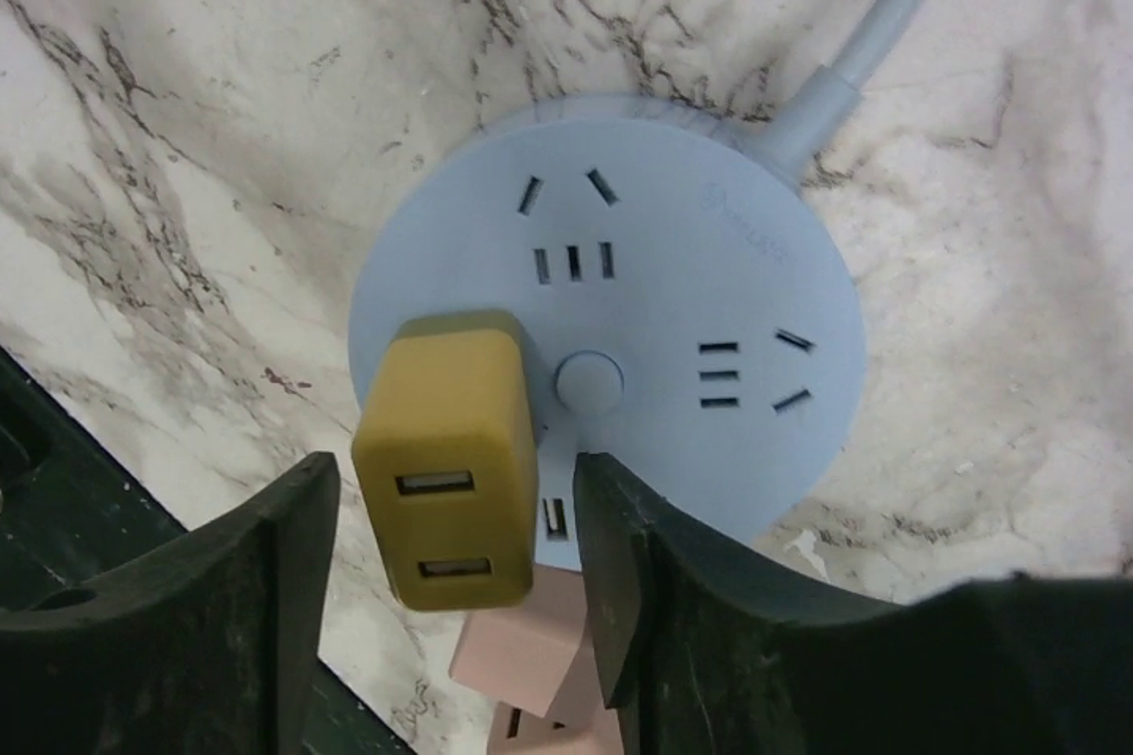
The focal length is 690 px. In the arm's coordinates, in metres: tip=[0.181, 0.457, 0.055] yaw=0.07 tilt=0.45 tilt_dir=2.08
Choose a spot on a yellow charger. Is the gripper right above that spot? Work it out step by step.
Yellow charger: at (445, 443)
Where the gripper would land: (459, 465)
Offset right in the image: about 0.006 m, after correcting for the viewing angle (in raw pixels, the point is left of the landing spot)
Offset up in the image: about 0.028 m
Image right, in the arm's axes = (cos(yaw), sin(yaw)) = (cos(0.07), sin(0.07)) = (0.998, 0.070)
Image up, in the arm's axes = (-sin(yaw), cos(yaw)) = (-0.070, 0.998)
Move = offset right * image right + offset up * image up = 0.006 * (0.998, 0.070) + 0.028 * (-0.070, 0.998) = (0.004, 0.028) m
Target = tip + move = (0.181, 0.457) + (0.004, 0.028) = (0.185, 0.485) m
Length of the move = sqrt(0.004^2 + 0.028^2) = 0.028 m
Lined up (within 0.02 m)? 0.028 >= 0.02, so no
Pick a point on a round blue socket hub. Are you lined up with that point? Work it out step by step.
Round blue socket hub: at (599, 223)
Where the gripper would land: (459, 465)
Offset right in the image: about 0.026 m
Offset up in the image: about 0.052 m
Image right, in the arm's axes = (cos(yaw), sin(yaw)) = (cos(0.07), sin(0.07)) = (0.998, 0.070)
Image up, in the arm's axes = (-sin(yaw), cos(yaw)) = (-0.070, 0.998)
Move = offset right * image right + offset up * image up = 0.026 * (0.998, 0.070) + 0.052 * (-0.070, 0.998) = (0.022, 0.054) m
Target = tip + move = (0.181, 0.457) + (0.022, 0.054) = (0.203, 0.511) m
Length of the move = sqrt(0.022^2 + 0.054^2) = 0.058 m
Lined up (within 0.02 m)? 0.058 >= 0.02, so no
